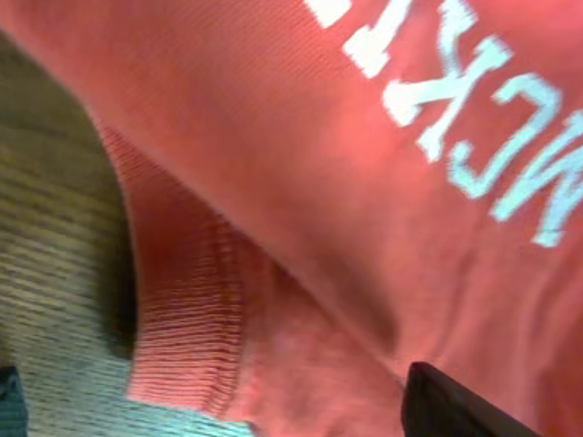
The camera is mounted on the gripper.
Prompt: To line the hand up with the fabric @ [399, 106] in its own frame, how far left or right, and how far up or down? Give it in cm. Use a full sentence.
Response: The alignment correction needed for the fabric @ [399, 106] in the tool frame is 4.1cm to the right and 4.3cm up.

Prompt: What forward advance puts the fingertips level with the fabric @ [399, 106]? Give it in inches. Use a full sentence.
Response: In the gripper's forward direction, the gap from the tips to the fabric @ [399, 106] measures 1.7in.

